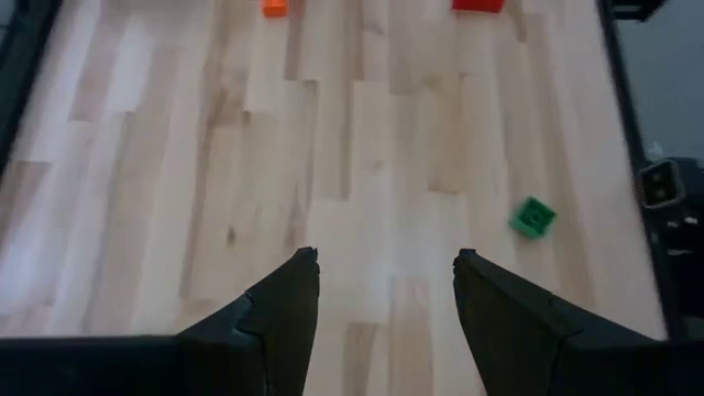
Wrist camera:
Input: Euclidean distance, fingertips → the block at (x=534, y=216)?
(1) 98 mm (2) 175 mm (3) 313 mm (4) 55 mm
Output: 3
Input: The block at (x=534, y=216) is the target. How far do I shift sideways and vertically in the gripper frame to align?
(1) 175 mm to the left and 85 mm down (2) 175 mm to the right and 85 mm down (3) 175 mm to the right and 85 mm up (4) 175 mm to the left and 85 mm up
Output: 2
